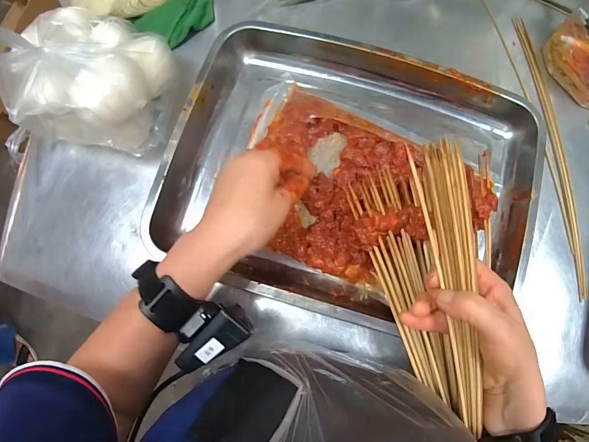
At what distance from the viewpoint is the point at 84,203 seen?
435 mm

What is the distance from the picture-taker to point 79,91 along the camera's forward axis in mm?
322

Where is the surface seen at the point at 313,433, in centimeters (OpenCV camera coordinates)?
(0.9, 11.3, 18.3)

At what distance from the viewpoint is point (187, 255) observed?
286 millimetres

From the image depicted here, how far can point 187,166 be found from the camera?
0.41 m

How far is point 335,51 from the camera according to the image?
0.43 meters

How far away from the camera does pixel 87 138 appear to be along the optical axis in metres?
0.39

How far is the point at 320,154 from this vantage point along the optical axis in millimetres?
422

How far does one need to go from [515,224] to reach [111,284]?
1.505 feet

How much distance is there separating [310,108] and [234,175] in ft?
0.48

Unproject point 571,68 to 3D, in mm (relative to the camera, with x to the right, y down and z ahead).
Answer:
(354, -211, 377)

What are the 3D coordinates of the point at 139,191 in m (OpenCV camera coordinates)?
(-0.188, -0.038, 0.440)

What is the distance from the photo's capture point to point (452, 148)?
0.26 meters

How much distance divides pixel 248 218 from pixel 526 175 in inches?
11.90

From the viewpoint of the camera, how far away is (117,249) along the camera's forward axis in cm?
42.3
